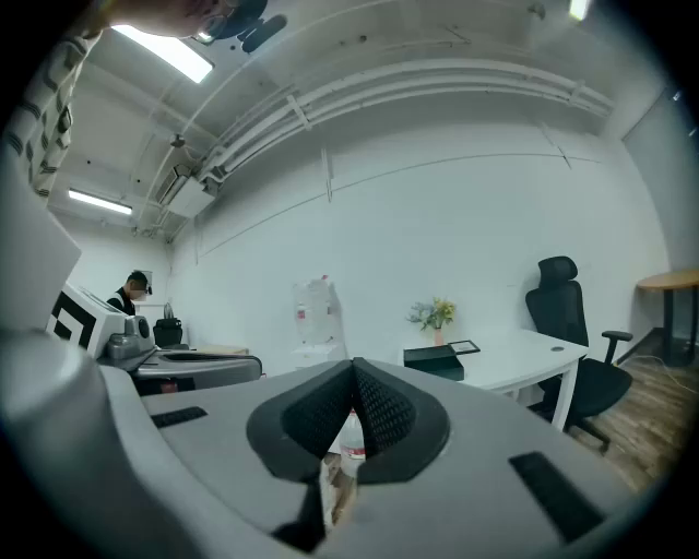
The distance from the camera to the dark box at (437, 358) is 64 cm.
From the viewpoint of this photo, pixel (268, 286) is 157 cm away.
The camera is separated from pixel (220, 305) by 189 cm.
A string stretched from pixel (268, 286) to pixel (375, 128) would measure 199 cm.
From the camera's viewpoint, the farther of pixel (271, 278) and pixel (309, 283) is pixel (271, 278).
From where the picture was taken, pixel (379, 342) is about 114 cm away.
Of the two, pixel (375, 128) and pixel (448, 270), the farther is pixel (375, 128).
